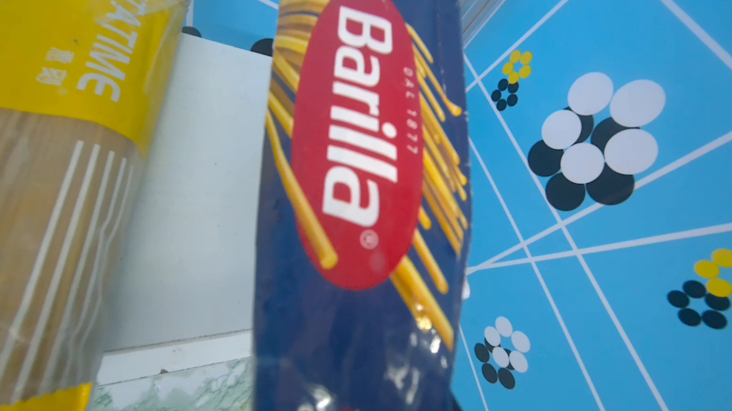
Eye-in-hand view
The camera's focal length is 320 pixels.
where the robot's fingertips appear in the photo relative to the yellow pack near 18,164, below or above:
Below.
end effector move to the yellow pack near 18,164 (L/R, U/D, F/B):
Left 12.3 cm, then up 4.3 cm, then forward 5.0 cm.
